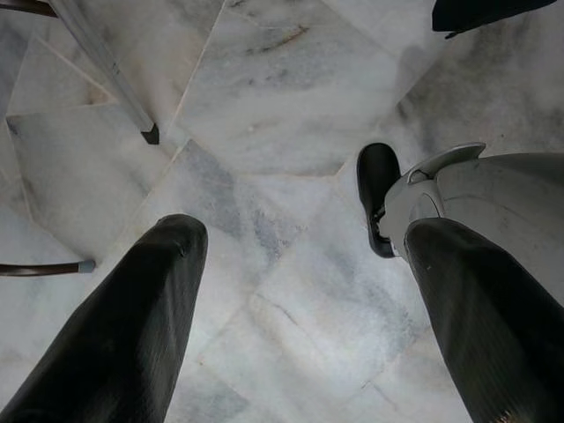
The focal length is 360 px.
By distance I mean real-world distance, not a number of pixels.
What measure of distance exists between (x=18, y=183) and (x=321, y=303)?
621 millimetres

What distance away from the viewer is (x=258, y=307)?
657 millimetres

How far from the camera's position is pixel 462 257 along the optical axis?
0.075 meters

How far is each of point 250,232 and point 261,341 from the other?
0.207m

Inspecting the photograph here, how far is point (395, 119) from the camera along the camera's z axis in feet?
1.933

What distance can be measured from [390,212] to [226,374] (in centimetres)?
47.1

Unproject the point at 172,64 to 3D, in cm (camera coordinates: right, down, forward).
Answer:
(-19.3, -24.7, 62.6)

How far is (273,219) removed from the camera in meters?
0.635

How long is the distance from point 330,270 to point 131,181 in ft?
1.306

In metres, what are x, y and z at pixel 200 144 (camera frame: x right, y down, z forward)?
(-0.146, -0.109, 0.638)

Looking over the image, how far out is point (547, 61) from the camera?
0.552 meters

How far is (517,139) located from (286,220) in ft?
1.304

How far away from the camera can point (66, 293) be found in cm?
70.7

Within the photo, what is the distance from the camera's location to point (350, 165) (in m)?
0.607

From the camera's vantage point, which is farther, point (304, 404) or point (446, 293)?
point (304, 404)

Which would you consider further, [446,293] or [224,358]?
[224,358]

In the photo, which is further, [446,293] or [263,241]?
[263,241]

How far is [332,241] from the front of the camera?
62.5 centimetres

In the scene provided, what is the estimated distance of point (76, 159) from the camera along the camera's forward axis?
2.197 feet

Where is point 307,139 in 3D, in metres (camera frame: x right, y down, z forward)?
(0.043, -0.114, 0.612)

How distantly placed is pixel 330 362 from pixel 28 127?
2.338 ft
